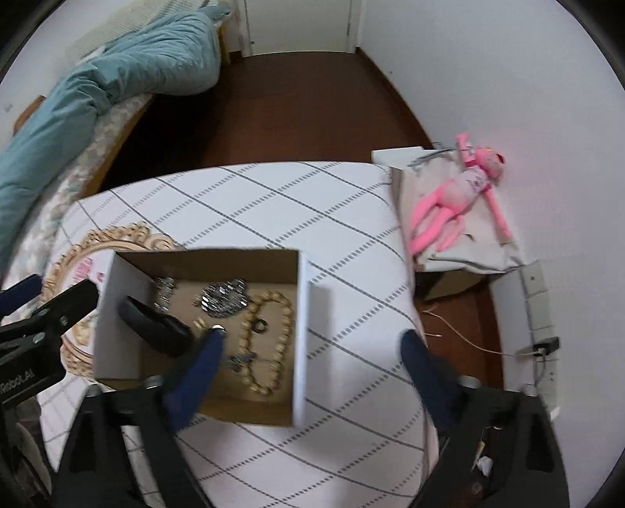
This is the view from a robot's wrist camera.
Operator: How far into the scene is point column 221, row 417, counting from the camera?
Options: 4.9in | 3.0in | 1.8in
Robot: 4.9in
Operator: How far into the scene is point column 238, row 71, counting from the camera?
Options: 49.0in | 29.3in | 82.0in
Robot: 49.0in
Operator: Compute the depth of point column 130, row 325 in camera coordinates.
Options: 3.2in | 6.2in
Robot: 6.2in
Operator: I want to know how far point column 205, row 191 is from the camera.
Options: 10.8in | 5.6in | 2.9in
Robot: 10.8in
